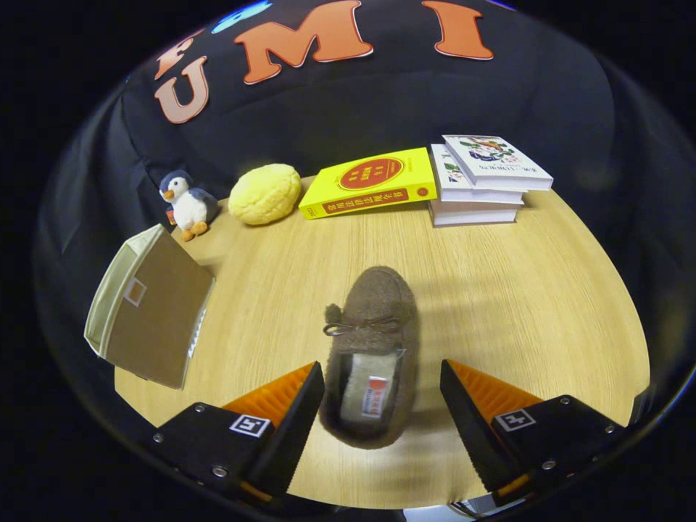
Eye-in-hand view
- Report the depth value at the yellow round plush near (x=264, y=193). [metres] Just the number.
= 0.446
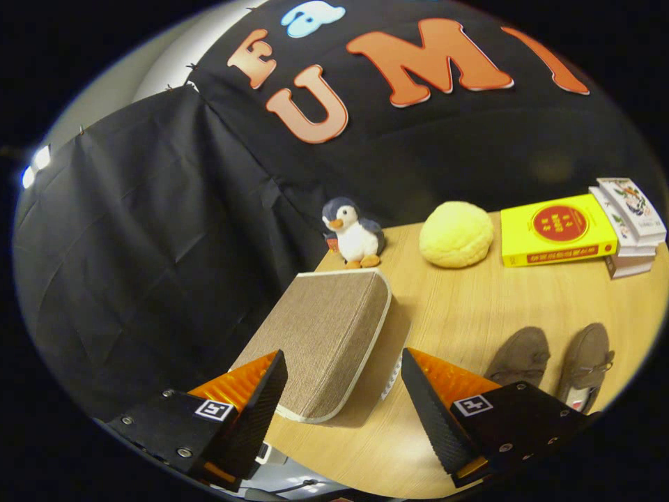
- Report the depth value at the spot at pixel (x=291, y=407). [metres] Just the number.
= 0.205
